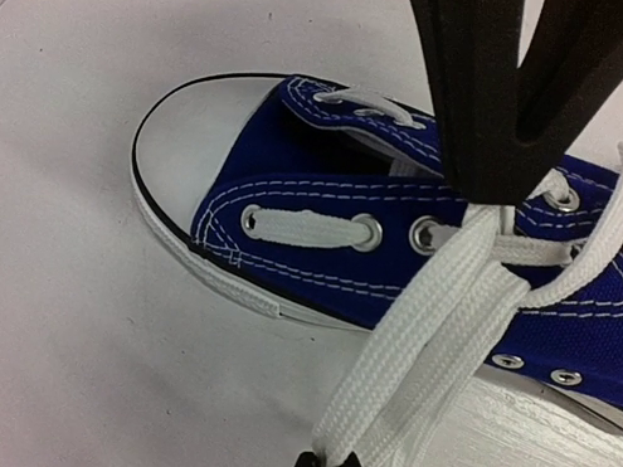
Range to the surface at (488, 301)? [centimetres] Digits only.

7.7

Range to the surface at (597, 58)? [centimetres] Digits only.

6.1

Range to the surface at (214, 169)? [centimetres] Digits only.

13.2

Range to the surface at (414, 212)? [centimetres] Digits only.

10.1

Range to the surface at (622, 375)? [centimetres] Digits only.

7.9

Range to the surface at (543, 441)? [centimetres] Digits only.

12.3

